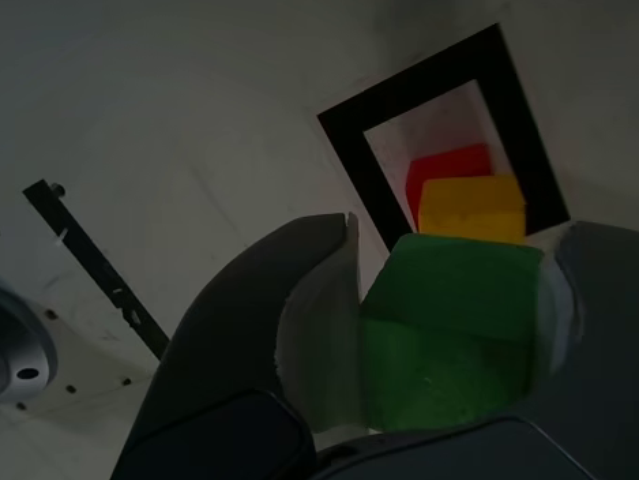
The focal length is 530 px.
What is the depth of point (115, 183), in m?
0.313
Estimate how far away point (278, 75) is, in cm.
26.7
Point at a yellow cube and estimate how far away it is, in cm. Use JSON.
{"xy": [465, 207], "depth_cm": 20.5}
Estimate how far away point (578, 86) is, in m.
0.248
